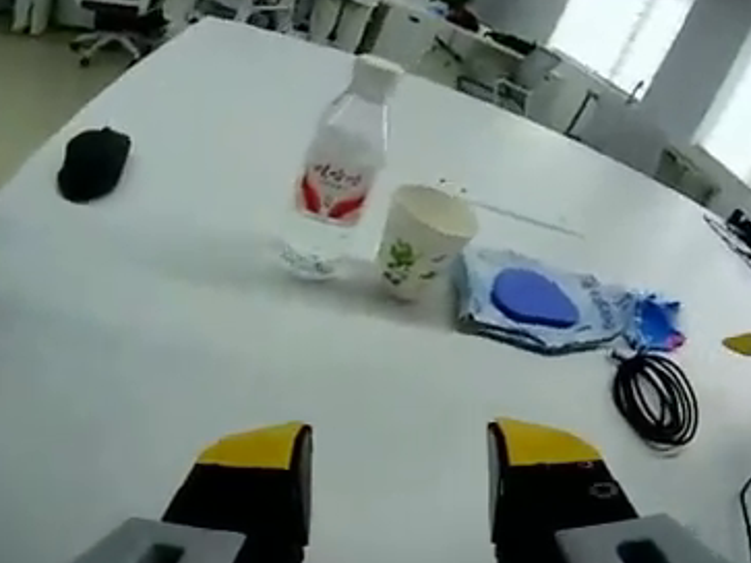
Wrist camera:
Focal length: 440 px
### Suppose the blue packet at pixel (650, 321) and the paper cup were aligned directly in front of the lens, one behind the other. Which would hide the other, the paper cup or the blue packet at pixel (650, 321)?
The paper cup

### Knock the paper cup into the black mouse: which way does the black mouse go on camera, right or left?
Left

### Imagine showing someone this image flipped left-to-right; which object would they see farther left, the black mouse or the paper cup?
The paper cup

### Suppose the robot wants the blue packet at pixel (650, 321) to leave its view as fast as possible. Should it rotate the camera right or left?
Left

### Which way does the blue packet at pixel (650, 321) slide in the picture if it's pulled away from the blue lid, right or left?
Right

### With col = 1 - int(2 * x / width), which index would the blue lid get, column 1 or column 0?
Column 0

